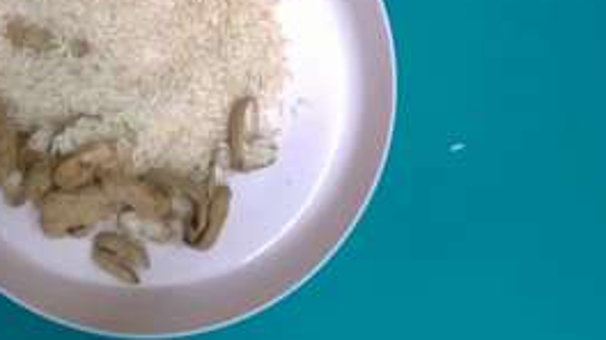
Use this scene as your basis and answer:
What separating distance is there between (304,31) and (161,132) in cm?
6.8

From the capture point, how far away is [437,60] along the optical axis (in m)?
0.318

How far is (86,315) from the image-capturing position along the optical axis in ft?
0.903

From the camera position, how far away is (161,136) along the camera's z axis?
28.2 cm

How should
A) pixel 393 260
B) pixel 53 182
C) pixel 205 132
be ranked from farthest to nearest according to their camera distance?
pixel 393 260 → pixel 205 132 → pixel 53 182

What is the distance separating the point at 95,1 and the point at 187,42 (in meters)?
0.037

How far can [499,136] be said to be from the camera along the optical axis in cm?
32.8

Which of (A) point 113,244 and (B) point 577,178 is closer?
(A) point 113,244

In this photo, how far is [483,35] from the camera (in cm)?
32.3

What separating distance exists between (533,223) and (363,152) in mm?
90

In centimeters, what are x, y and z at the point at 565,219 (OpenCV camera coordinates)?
(11.5, 2.2, 34.0)

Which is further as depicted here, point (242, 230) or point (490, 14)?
point (490, 14)

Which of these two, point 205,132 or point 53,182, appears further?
point 205,132

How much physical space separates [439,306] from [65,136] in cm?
17.4

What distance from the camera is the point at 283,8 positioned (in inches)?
11.61

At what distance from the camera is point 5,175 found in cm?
26.7

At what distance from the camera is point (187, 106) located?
0.285 m

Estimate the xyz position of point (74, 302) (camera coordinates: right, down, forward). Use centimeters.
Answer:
(-8.8, 5.0, 27.6)

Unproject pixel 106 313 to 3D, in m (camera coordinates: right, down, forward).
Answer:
(-0.076, 0.055, 0.279)

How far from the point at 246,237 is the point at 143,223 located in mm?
43

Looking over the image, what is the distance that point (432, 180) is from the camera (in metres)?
0.322

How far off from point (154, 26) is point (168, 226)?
0.246 feet

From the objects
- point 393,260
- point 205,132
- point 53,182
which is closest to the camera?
point 53,182
